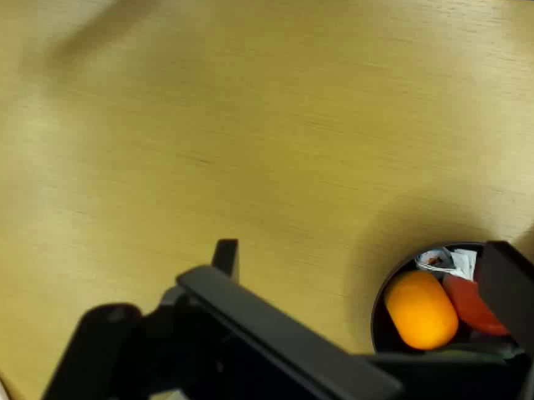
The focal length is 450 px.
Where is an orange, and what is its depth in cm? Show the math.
Pixel: (423, 315)
Edge pixels: (404, 274), (438, 346)
Apparent size = √((438 - 404)² + (346 - 274)²) = 80 px
Real size ≈ 7.2 cm
Distance = focal length · real size / apparent size = 450 · 7.2 / 80 = 40.5 cm
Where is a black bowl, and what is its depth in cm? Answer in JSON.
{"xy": [388, 342], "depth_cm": 49.4}
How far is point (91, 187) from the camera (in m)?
0.54
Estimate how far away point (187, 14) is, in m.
0.48
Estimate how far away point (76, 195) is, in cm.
54.4
